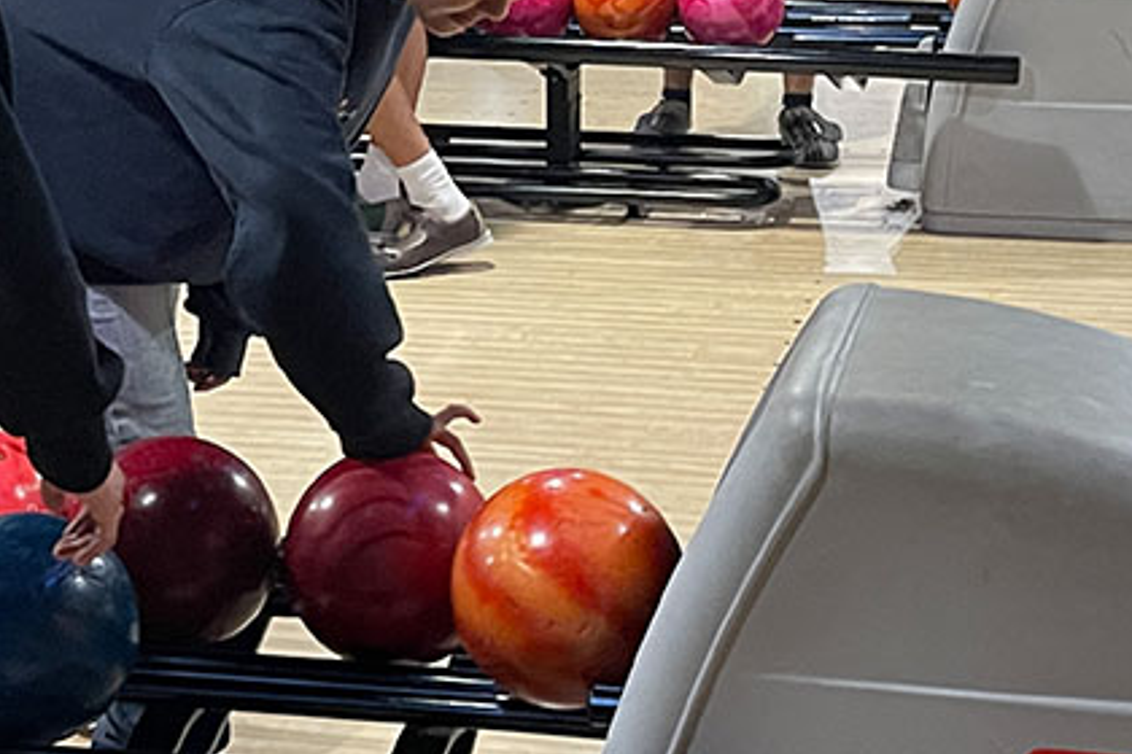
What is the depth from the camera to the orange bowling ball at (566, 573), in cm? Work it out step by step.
Opposite edges: (563, 466), (563, 709)
Actual span parallel to the image plane ~ 21.1 cm
Span in pixels = 709 - 466 = 243 px
Focal length ~ 2510 px
Depth = focal length * actual span / span in pixels = 2510 * 21.1 / 243 = 217.9 cm
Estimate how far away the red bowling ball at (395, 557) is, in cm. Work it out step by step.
Opposite edges: (417, 453), (417, 662)
Actual span parallel to the image plane ~ 19.4 cm
Span in pixels = 662 - 453 = 209 px
Depth = focal length * actual span / span in pixels = 2510 * 19.4 / 209 = 233.0 cm
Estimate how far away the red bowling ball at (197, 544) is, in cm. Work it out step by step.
Opposite edges: (195, 435), (195, 652)
Actual span parallel to the image plane ~ 20.4 cm
Span in pixels = 652 - 435 = 217 px
Depth = focal length * actual span / span in pixels = 2510 * 20.4 / 217 = 236.0 cm
